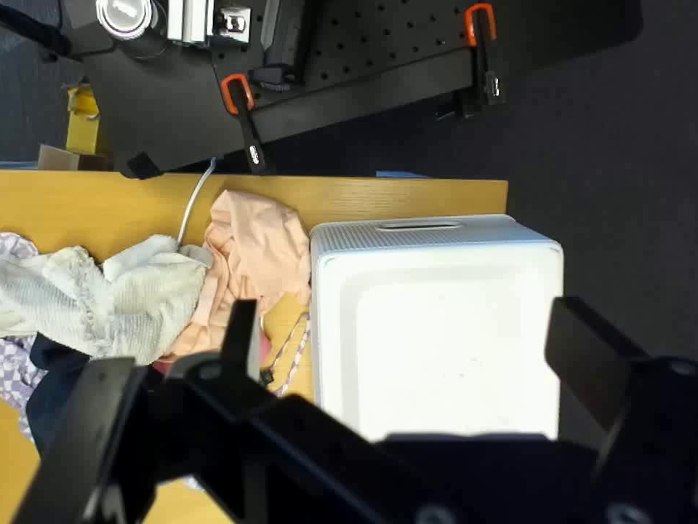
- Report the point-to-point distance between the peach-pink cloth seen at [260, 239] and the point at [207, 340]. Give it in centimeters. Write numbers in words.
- fifteen centimetres
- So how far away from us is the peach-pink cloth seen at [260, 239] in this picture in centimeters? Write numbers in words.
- sixty-nine centimetres
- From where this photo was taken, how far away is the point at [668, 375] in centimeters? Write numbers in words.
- eleven centimetres
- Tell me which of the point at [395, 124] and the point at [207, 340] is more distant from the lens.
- the point at [395, 124]
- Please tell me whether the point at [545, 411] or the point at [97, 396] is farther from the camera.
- the point at [545, 411]
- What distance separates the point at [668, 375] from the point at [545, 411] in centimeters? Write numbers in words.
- fifty-seven centimetres
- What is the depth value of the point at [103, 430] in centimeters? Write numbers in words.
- nine centimetres
